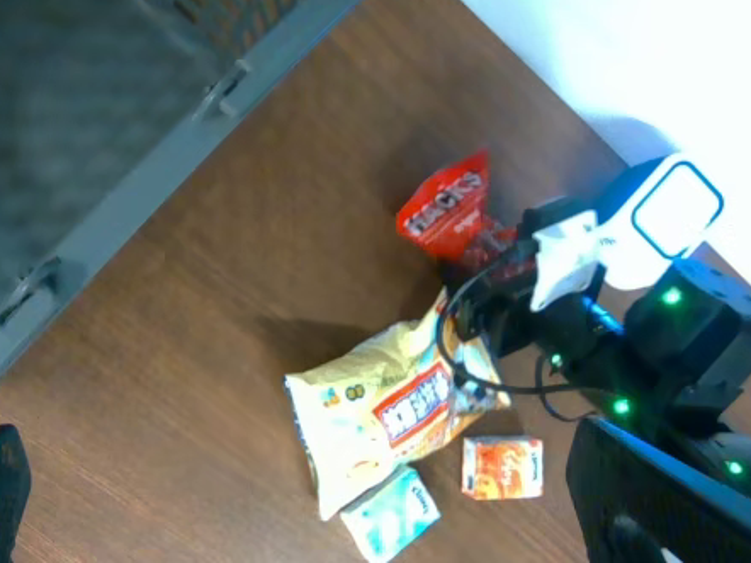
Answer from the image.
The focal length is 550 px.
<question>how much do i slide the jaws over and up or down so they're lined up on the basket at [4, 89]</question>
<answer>left 23.2 cm, then up 0.3 cm</answer>
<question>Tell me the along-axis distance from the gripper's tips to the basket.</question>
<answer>36.7 cm</answer>
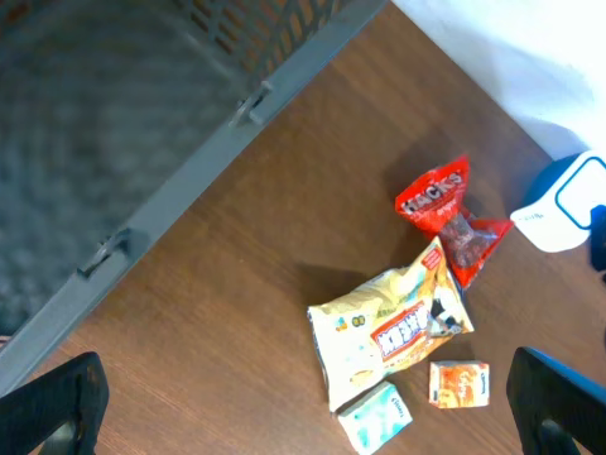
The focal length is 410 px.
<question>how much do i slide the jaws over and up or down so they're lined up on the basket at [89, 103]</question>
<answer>left 23.2 cm, then up 0.3 cm</answer>
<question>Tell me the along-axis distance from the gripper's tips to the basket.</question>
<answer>36.7 cm</answer>
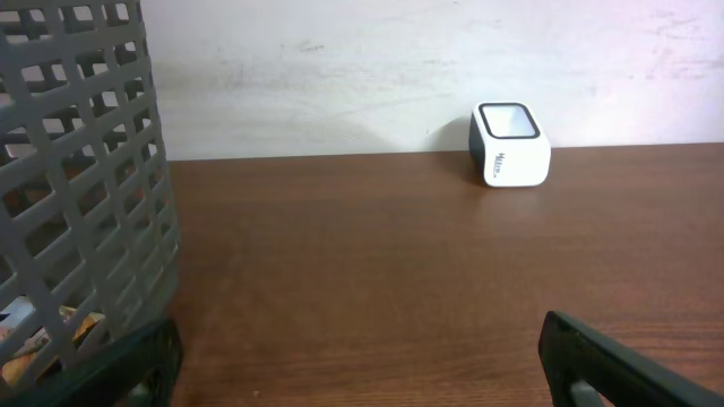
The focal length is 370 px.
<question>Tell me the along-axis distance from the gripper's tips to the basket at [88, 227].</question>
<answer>11.0 cm</answer>
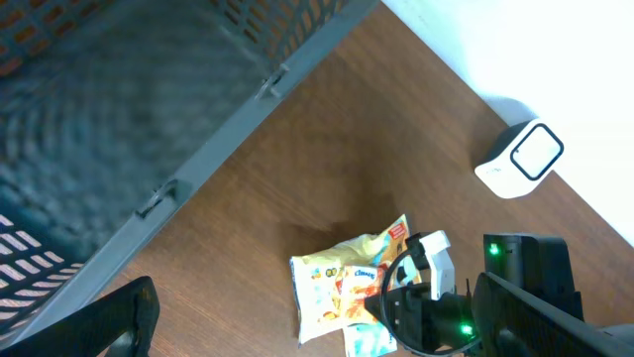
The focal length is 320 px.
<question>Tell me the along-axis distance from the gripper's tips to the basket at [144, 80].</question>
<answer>37.1 cm</answer>
